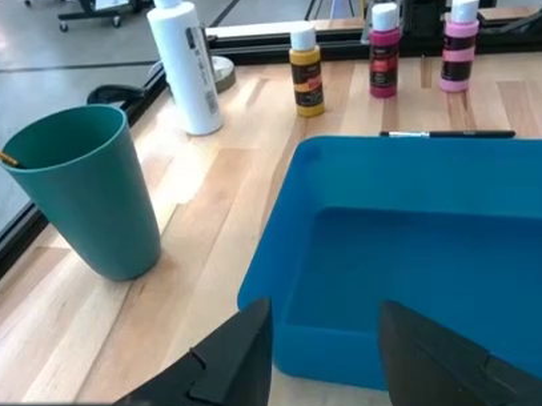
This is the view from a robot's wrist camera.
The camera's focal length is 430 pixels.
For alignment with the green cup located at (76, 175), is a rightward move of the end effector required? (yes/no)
no

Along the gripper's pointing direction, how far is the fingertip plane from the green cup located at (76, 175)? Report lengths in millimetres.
179

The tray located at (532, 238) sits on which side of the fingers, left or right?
right

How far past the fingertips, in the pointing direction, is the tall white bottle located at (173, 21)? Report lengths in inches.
14.8

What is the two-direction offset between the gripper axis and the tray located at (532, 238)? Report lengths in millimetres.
178 to the right; 56 down

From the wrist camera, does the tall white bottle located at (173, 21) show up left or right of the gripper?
left

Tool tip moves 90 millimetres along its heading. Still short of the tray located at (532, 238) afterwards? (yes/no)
yes

